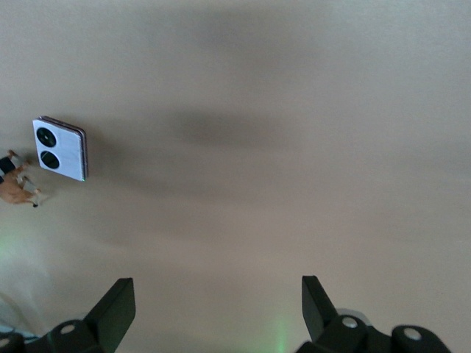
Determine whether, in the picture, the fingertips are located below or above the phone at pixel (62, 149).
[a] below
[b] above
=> [a]
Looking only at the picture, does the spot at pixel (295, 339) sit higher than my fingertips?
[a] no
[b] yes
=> [a]
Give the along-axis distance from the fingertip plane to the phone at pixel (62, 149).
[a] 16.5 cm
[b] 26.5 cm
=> [b]
